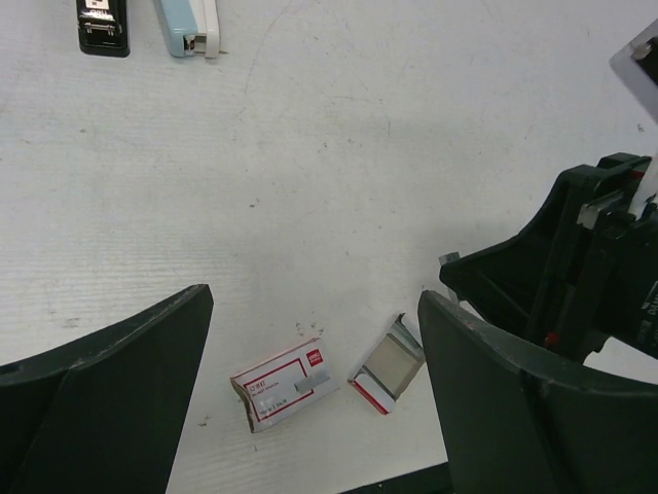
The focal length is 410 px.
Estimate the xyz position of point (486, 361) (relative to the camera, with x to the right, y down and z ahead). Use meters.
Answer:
(0.034, 0.023, 0.085)

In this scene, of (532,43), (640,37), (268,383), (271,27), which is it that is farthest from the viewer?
(532,43)

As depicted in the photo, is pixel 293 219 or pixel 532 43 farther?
pixel 532 43

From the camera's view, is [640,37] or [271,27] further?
[271,27]

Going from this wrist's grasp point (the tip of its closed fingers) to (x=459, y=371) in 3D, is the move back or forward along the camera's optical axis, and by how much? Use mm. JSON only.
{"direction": "back", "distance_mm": 46}

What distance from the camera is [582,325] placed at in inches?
7.01

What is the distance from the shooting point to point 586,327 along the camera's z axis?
6.98 inches

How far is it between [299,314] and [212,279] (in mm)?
68

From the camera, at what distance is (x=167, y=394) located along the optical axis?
0.112m

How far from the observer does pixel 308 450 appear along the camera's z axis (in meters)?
0.283

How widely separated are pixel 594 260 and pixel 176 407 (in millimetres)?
167

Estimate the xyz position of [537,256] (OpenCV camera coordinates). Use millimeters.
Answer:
(107, 3, 205)

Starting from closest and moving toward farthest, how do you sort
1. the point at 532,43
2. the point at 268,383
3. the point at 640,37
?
1. the point at 640,37
2. the point at 268,383
3. the point at 532,43

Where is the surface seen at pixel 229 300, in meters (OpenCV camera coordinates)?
(-0.069, 0.034, 0.286)

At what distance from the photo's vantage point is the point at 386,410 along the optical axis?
298 mm

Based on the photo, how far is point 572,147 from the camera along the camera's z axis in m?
0.456

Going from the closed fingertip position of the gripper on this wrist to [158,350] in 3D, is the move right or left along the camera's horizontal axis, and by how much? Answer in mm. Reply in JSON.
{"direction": "left", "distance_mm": 39}

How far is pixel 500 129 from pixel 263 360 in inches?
13.13

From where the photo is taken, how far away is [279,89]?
1.105ft

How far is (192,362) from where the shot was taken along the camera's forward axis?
0.132 meters

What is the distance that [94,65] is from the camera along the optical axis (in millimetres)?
287

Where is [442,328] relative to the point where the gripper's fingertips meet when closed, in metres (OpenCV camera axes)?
(0.039, 0.005, -0.031)

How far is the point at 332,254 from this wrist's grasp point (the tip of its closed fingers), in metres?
0.173

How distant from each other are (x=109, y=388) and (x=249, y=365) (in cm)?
20.5

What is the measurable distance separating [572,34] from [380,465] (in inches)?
21.67

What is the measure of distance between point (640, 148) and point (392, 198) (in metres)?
0.379

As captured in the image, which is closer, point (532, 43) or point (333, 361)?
point (333, 361)
